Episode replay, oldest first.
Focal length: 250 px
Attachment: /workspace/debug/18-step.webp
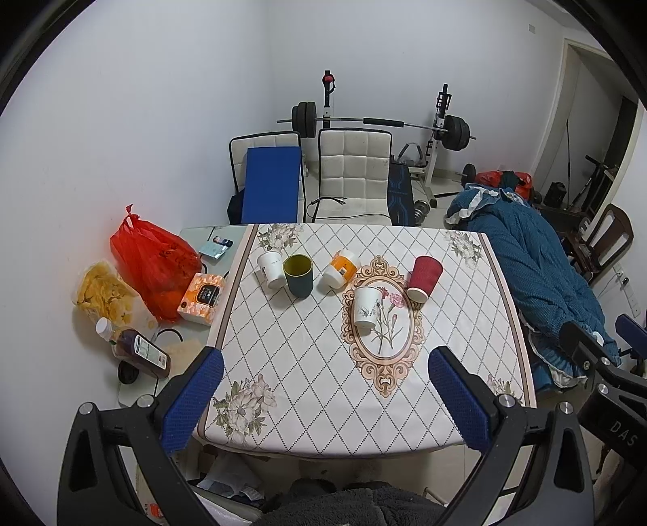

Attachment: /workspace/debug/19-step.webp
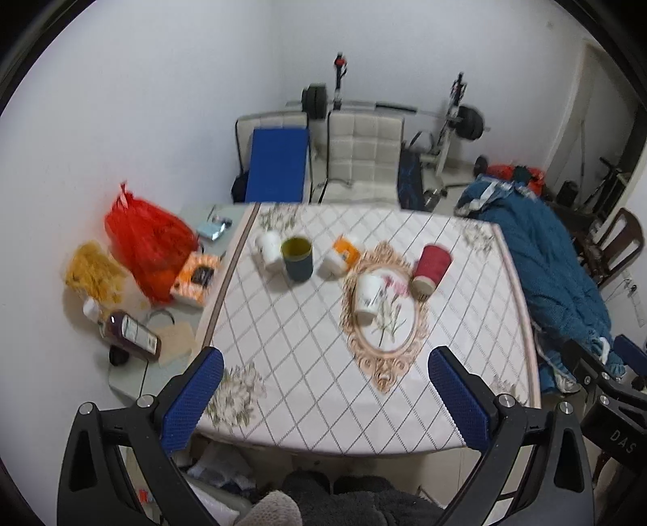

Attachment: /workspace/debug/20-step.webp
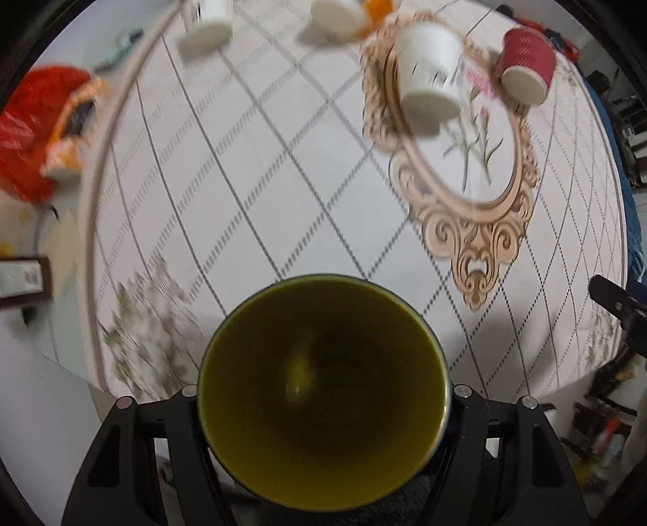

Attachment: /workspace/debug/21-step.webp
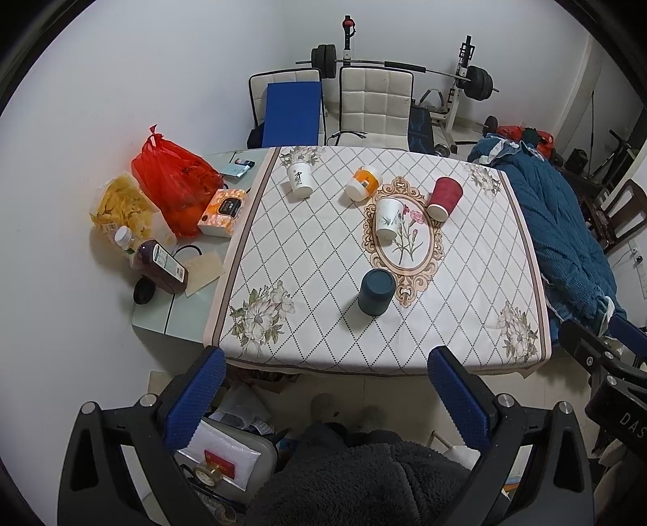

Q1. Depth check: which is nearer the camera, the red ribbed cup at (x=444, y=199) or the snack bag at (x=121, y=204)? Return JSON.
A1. {"answer": "snack bag"}

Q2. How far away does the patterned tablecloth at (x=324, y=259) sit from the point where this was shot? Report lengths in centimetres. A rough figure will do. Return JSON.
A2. {"answer_cm": 60}

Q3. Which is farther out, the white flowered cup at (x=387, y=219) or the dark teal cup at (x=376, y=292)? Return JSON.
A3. {"answer": "white flowered cup"}

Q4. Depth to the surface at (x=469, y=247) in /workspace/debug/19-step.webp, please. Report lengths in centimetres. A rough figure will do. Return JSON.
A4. {"answer_cm": 69}

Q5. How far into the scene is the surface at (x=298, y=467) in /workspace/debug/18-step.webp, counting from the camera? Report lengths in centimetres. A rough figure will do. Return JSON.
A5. {"answer_cm": 93}

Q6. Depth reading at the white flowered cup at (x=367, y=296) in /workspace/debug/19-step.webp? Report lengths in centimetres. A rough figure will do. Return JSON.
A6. {"answer_cm": 54}

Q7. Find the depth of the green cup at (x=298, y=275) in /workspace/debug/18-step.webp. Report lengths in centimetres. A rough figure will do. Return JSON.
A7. {"answer_cm": 64}

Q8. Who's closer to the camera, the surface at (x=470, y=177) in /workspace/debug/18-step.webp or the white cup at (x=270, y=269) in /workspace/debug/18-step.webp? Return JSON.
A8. {"answer": "white cup at (x=270, y=269) in /workspace/debug/18-step.webp"}

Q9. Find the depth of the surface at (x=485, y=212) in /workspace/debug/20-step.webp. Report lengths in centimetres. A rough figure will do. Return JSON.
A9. {"answer_cm": 19}

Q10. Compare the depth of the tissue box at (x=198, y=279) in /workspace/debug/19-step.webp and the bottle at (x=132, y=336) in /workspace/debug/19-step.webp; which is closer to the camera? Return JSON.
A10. {"answer": "bottle"}

